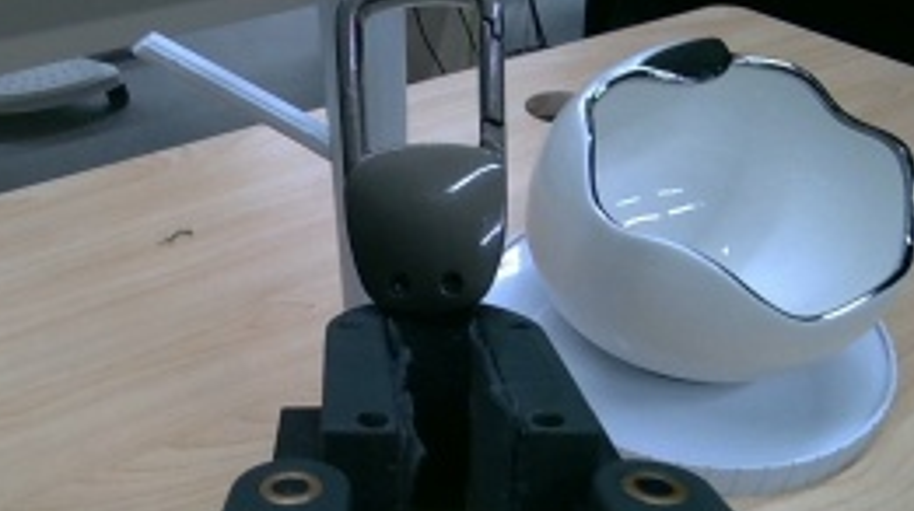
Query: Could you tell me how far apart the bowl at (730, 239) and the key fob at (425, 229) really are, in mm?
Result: 268 mm
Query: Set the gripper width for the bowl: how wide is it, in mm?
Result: 123 mm
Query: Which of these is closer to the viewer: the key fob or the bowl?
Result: The key fob
